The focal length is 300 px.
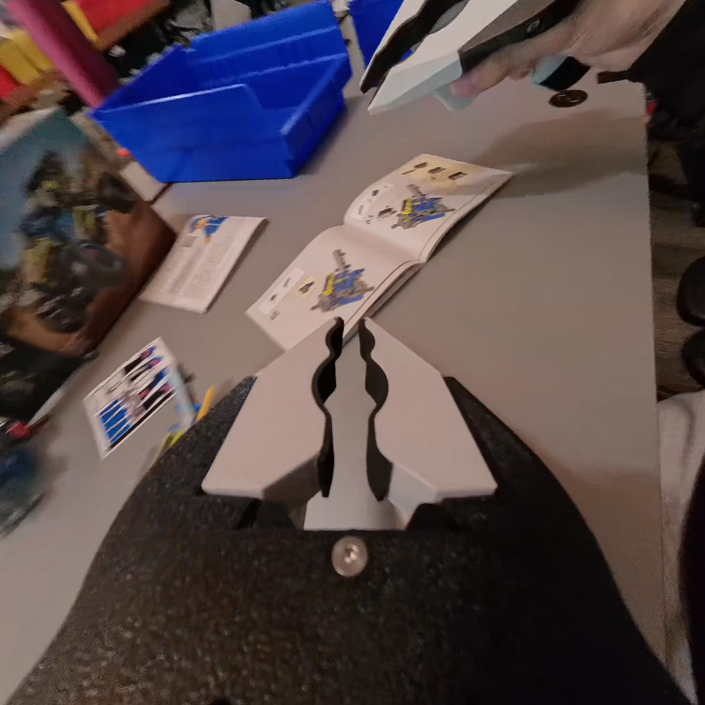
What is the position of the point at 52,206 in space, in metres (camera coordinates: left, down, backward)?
(0.267, -0.130, -0.263)

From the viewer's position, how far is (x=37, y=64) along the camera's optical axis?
1.17 meters

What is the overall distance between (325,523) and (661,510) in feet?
0.55

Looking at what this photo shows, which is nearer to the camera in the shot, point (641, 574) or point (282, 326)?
point (641, 574)

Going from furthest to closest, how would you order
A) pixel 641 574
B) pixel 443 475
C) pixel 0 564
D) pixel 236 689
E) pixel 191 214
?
pixel 191 214 > pixel 0 564 > pixel 641 574 > pixel 443 475 > pixel 236 689

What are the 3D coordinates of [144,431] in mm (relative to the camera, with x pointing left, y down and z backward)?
(171, 65, -243)

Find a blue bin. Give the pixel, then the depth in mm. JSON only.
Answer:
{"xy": [228, 114], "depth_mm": 322}

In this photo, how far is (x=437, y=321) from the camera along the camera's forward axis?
0.22 meters

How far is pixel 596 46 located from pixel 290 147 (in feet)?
0.90

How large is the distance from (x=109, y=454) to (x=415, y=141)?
442mm

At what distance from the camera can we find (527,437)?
0.17m

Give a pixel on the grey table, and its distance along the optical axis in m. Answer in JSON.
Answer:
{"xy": [534, 343], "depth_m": 0.196}

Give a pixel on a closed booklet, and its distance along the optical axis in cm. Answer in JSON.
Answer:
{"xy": [206, 263], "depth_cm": 32.7}

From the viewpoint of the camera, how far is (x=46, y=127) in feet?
0.83

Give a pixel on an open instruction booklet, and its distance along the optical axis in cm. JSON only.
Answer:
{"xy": [381, 244], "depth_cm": 27.2}

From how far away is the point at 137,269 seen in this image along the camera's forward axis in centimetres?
33.6

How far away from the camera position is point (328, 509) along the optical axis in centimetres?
17.9

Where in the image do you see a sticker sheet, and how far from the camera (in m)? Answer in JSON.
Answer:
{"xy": [131, 394], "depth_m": 0.266}

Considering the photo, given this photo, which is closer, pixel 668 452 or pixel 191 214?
pixel 668 452

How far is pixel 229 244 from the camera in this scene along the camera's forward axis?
0.33 metres

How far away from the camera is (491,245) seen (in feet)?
0.80

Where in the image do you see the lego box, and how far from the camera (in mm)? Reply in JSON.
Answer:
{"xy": [76, 248], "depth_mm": 282}

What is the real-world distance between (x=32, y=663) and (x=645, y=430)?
1.244ft
